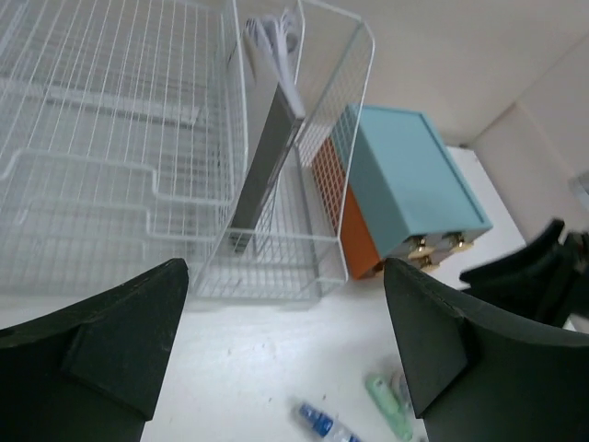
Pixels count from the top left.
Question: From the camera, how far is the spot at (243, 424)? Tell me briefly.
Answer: About 39.7 cm.

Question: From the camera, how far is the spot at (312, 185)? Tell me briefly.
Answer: About 63.3 cm.

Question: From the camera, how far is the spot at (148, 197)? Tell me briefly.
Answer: About 50.1 cm.

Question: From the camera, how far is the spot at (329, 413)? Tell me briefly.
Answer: About 43.8 cm.

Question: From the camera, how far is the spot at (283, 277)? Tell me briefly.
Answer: About 51.6 cm.

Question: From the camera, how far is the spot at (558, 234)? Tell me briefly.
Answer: About 36.2 cm.

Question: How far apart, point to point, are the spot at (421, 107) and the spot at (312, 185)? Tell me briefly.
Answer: Somewhere around 34.1 cm.

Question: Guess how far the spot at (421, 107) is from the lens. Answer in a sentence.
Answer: I'd estimate 78.1 cm.

